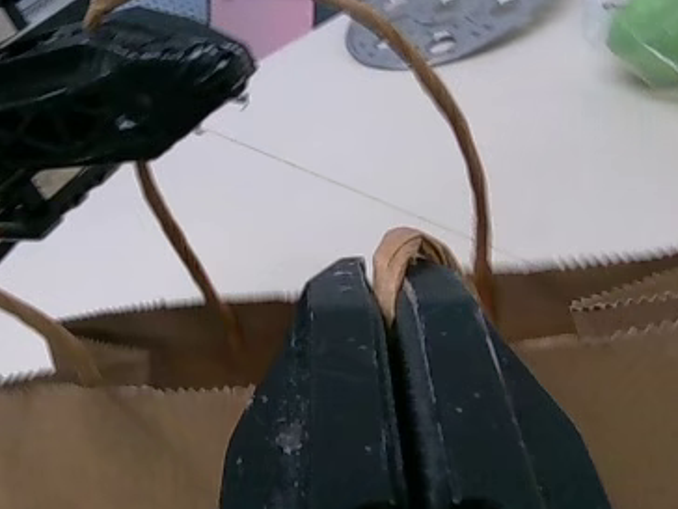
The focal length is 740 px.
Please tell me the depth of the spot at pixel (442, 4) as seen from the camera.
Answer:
70.2 centimetres
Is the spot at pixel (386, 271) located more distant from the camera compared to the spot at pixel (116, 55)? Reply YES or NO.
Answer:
NO
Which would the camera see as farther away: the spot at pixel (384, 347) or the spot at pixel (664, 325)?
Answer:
the spot at pixel (664, 325)
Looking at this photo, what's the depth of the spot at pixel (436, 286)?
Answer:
8.7 centimetres
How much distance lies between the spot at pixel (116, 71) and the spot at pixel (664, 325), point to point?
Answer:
10.3 centimetres
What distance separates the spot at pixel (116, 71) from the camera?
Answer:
13.2 centimetres
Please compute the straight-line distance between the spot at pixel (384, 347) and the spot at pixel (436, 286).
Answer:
1.4 centimetres
